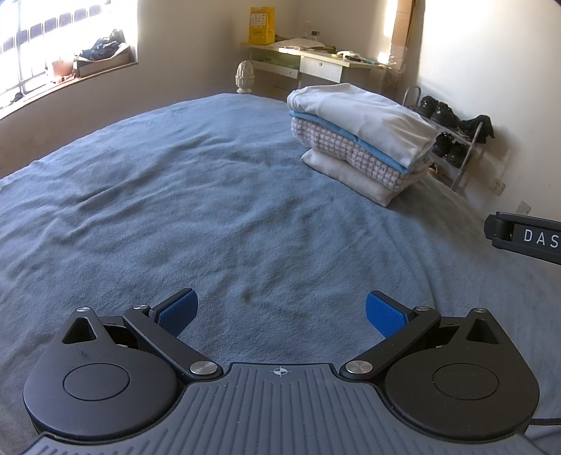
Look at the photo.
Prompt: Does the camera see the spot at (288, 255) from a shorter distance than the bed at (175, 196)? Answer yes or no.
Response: yes

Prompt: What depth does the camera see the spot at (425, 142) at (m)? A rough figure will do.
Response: 0.49 m from the camera.

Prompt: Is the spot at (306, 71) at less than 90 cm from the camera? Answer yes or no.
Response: no

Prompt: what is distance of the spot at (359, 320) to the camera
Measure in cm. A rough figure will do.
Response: That's 34 cm.

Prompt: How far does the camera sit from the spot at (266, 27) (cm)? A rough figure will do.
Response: About 129 cm from the camera.

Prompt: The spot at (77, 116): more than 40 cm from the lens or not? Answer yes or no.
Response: yes

